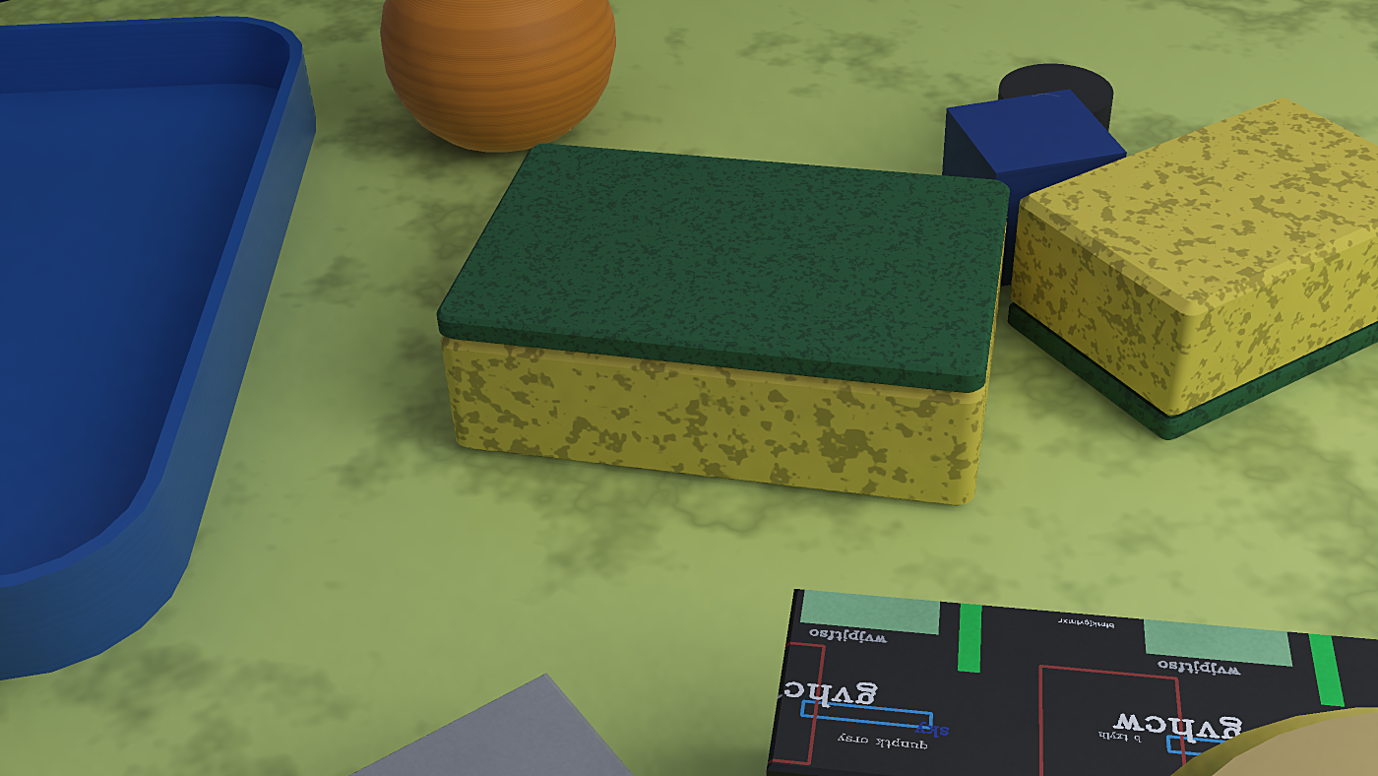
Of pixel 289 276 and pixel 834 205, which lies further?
pixel 289 276

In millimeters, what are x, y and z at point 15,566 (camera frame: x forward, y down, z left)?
(344, 37, 138)

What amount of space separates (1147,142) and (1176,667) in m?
0.24

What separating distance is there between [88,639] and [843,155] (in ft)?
0.80

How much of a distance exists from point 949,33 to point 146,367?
268mm

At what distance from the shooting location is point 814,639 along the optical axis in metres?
0.27

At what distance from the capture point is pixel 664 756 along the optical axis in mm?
303

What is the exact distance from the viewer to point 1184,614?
0.33 metres

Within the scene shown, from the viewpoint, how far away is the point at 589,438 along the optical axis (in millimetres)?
362

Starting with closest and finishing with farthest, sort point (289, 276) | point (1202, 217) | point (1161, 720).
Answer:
point (1161, 720) < point (1202, 217) < point (289, 276)

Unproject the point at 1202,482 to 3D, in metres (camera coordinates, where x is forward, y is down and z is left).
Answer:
(0.357, 0.020, -0.109)

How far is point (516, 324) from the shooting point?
34.8cm

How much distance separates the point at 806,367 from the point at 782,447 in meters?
0.02

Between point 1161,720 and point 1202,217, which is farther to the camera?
point 1202,217

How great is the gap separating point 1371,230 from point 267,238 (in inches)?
10.37

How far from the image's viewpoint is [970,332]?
13.37 inches

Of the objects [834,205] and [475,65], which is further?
[475,65]

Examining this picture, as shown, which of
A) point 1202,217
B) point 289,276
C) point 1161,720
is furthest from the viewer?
point 289,276

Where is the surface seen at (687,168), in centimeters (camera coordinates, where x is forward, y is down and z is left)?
(39.4, -5.1, 0.0)

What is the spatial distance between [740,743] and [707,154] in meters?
0.21

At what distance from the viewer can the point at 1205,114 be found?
1.576 ft

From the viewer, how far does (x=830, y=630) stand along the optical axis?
0.885ft

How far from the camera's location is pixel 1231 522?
34.7 centimetres
